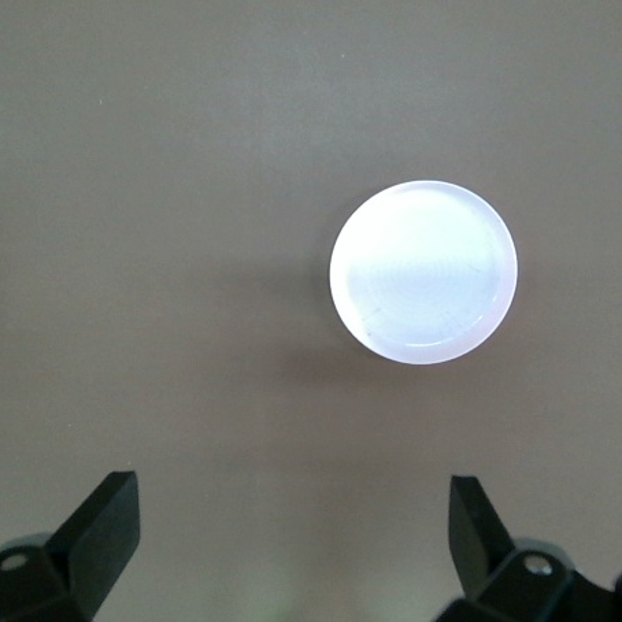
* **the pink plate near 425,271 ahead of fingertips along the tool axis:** 0.373 m
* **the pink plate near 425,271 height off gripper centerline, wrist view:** 0.040 m up
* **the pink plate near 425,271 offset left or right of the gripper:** 0.106 m to the right
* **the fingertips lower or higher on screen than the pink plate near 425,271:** lower
